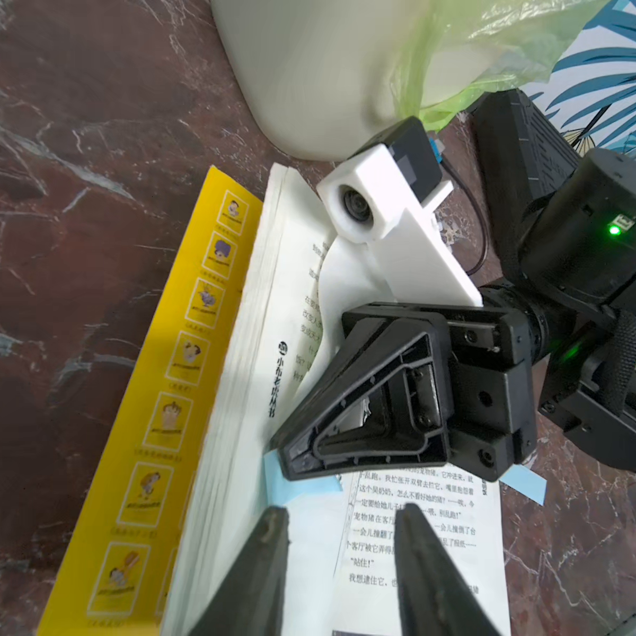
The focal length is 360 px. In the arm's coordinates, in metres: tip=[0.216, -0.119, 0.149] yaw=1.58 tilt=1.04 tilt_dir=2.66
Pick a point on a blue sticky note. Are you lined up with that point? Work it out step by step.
Blue sticky note: at (527, 486)
Where the gripper would land if it went straight down: (248, 505)
Error right in the image ≈ 0.371 m
Error up in the image ≈ -0.002 m
Image right, in the arm's axes = (cos(yaw), sin(yaw)) = (cos(1.58), sin(1.58)) = (-0.009, 1.000)
Image up, in the arm's axes = (-sin(yaw), cos(yaw)) = (-1.000, -0.009)
Move = error right × image right + error up × image up = 0.371 × (-0.009, 1.000) + (-0.002) × (-1.000, -0.009) = (-0.001, 0.371) m
Goal = tip + move = (0.216, -0.119) + (-0.001, 0.371) = (0.215, 0.252) m
Distance to move = √((-0.001)² + 0.371²) = 0.371 m
Lined up (within 0.02 m)? 0.371 ≥ 0.02, so no
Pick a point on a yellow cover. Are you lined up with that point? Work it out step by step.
Yellow cover: at (109, 592)
Where the gripper would land if it went straight down: (248, 505)
Error right in the image ≈ -0.036 m
Error up in the image ≈ -0.027 m
Image right, in the arm's axes = (cos(yaw), sin(yaw)) = (cos(1.58), sin(1.58)) = (-0.009, 1.000)
Image up, in the arm's axes = (-sin(yaw), cos(yaw)) = (-1.000, -0.009)
Move = error right × image right + error up × image up = -0.036 × (-0.009, 1.000) + (-0.027) × (-1.000, -0.009) = (0.027, -0.036) m
Goal = tip + move = (0.216, -0.119) + (0.027, -0.036) = (0.243, -0.155) m
Distance to move = √(0.027² + (-0.036)²) = 0.045 m
Lined up (within 0.02 m)? 0.045 ≥ 0.02, so no
